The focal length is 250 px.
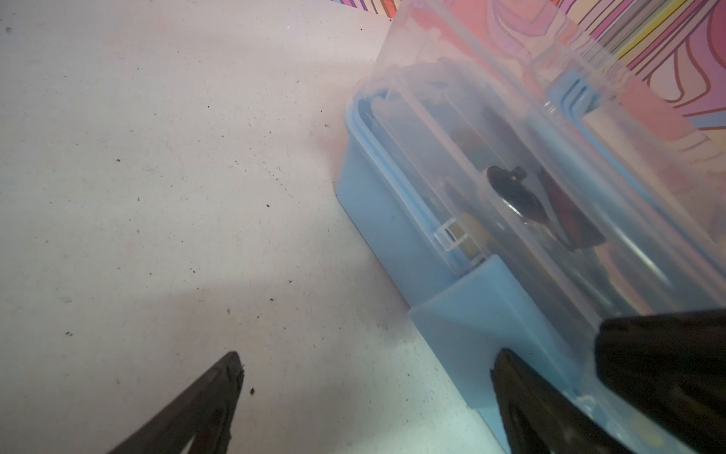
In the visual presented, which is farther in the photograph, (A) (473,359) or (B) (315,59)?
(B) (315,59)

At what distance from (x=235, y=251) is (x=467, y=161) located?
139mm

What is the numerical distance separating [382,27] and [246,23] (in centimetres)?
18.1

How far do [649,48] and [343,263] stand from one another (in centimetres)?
70.7

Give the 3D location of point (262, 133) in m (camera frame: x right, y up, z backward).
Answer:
(-0.082, 0.067, -0.204)

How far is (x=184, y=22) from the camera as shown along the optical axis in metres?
0.23

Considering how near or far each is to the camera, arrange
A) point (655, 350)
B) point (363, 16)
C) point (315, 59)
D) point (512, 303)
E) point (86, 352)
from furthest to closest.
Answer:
point (363, 16), point (315, 59), point (86, 352), point (512, 303), point (655, 350)

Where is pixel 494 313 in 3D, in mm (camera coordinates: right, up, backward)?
(50, -33, -99)

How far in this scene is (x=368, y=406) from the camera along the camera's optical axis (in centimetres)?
14.3

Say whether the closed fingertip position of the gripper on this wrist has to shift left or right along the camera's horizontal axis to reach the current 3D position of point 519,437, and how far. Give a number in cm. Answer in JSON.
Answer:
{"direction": "right", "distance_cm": 5.0}

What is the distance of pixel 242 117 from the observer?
205 mm

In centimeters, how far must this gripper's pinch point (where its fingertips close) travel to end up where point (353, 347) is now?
6.4

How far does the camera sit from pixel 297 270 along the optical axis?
16.4cm

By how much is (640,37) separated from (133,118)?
0.80 metres

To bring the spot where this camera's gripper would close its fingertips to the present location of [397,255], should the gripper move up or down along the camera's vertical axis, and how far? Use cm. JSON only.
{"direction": "up", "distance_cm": 3.2}

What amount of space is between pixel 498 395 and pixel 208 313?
142mm

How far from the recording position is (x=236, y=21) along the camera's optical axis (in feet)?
0.84

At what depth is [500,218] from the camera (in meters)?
0.10

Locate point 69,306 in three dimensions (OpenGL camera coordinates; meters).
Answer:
(-0.142, -0.037, -0.122)

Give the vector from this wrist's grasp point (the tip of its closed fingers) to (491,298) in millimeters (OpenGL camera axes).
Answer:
(50, 23, -5)

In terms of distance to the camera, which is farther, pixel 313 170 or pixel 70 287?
pixel 313 170

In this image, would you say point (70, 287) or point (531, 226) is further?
point (70, 287)

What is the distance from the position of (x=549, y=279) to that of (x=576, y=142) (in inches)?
1.75

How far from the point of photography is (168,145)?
0.17 m

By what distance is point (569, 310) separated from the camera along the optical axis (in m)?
0.09

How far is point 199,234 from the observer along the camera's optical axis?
0.508ft

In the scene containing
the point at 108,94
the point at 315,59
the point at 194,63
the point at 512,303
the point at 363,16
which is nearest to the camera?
the point at 512,303
